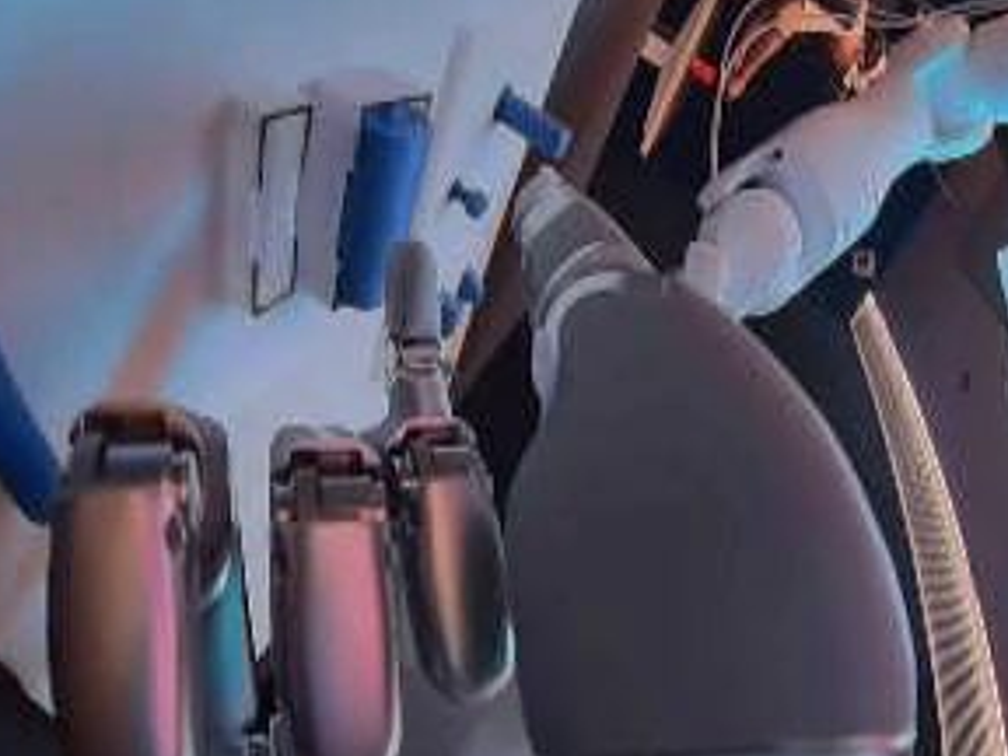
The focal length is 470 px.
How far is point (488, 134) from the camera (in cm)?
26.2
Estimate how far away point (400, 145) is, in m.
0.138
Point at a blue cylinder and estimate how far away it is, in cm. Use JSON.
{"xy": [390, 155], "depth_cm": 13.9}
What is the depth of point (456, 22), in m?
0.178
